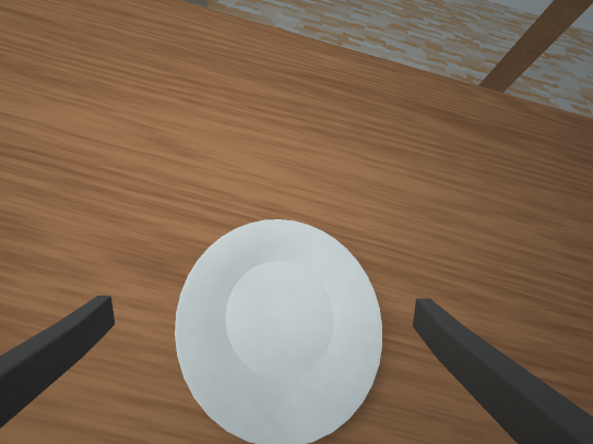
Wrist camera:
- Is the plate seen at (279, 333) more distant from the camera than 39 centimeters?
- Nope.
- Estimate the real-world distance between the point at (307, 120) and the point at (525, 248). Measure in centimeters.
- It's about 30.8 centimeters.
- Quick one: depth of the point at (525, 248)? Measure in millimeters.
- Roughly 327 millimeters from the viewpoint.
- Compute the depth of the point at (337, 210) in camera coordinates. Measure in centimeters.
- Estimated at 29.5 centimeters.
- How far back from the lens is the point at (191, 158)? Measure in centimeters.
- It's about 28.4 centimeters away.
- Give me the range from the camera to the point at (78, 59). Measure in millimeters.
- I'd say 318 millimeters.
